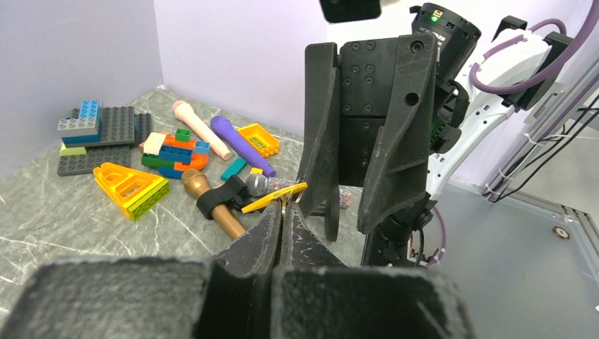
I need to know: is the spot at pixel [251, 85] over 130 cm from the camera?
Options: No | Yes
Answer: No
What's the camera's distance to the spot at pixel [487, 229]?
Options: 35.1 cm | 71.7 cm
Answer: 71.7 cm
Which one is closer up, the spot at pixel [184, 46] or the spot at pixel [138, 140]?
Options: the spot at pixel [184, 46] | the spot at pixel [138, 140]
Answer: the spot at pixel [138, 140]
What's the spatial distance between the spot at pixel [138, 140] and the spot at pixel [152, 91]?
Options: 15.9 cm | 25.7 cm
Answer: 25.7 cm
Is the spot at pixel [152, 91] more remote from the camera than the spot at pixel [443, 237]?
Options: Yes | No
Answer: Yes
